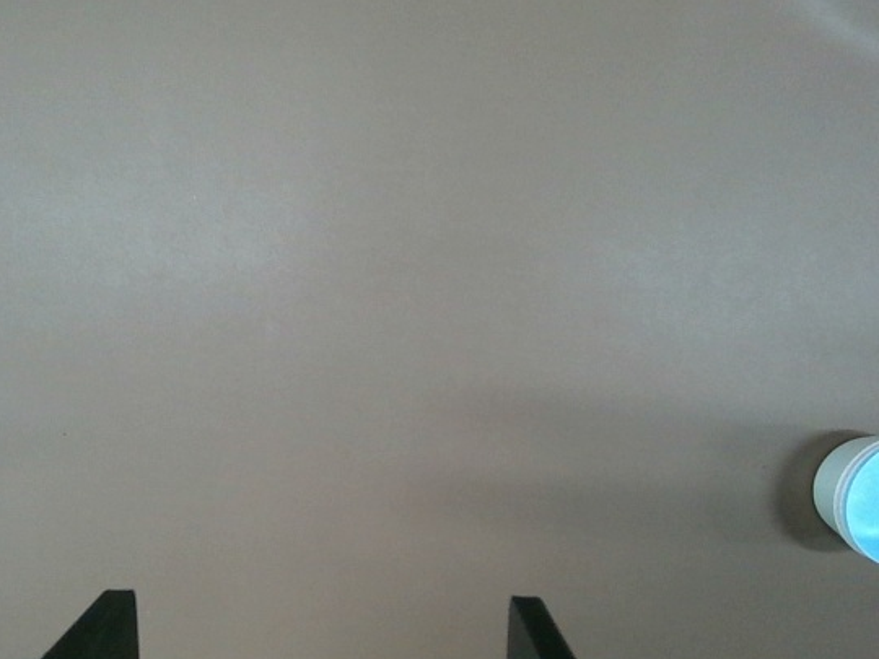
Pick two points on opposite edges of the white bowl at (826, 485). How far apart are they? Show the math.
True size ~ 9.5 cm
Edge pixels: (845, 441), (845, 542)
Size in pixels = 542 - 441 = 101 px
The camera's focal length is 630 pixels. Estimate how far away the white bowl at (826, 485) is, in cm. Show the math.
Distance = focal length * true size / size in pixels = 630 * 9.5 / 101 = 59.3 cm
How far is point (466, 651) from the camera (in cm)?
63.2
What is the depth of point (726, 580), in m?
0.618
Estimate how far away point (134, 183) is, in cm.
57.6
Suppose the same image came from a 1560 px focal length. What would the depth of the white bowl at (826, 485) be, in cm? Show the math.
Distance = focal length * true size / size in pixels = 1560 * 9.5 / 101 = 146.7 cm
